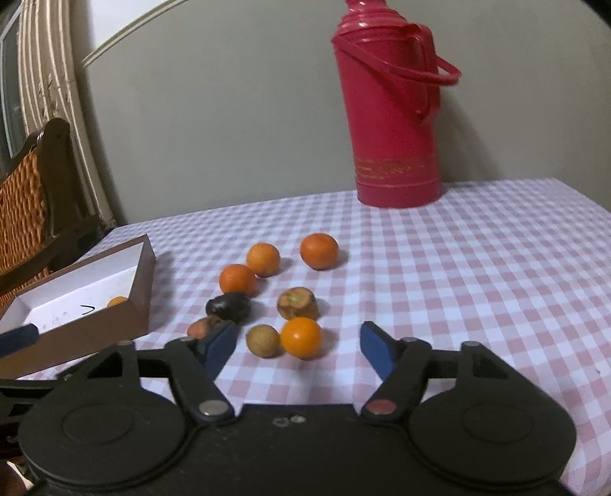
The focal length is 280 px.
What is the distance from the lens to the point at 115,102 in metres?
0.57

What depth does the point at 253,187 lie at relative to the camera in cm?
62.1

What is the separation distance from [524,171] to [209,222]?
0.69m

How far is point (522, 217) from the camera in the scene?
1.045ft

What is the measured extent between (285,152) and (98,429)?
587 mm

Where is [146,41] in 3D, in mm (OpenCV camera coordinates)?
(-382, -547, 477)

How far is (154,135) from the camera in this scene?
604 millimetres

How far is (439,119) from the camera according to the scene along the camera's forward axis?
18.14 inches

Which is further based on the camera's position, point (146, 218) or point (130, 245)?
point (146, 218)

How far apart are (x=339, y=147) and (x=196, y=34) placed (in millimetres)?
425

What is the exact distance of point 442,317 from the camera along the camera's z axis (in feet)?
0.69

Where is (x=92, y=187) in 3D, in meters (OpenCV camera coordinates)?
(-0.606, -0.213, 0.661)

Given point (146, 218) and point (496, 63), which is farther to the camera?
point (146, 218)

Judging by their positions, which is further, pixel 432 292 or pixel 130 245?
pixel 130 245

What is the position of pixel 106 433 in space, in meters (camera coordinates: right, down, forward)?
(-0.039, 0.036, 0.040)

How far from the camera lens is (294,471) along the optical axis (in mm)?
40

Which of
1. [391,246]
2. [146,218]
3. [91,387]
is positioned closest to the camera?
[91,387]

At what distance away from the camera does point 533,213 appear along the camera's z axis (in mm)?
323

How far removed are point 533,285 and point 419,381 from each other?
0.24 meters

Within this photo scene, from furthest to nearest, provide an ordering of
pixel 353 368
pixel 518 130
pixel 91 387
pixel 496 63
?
pixel 518 130 > pixel 496 63 > pixel 353 368 > pixel 91 387

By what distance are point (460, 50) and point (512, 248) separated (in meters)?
0.42

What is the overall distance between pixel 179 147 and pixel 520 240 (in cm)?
69.9

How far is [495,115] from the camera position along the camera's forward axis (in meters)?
0.42
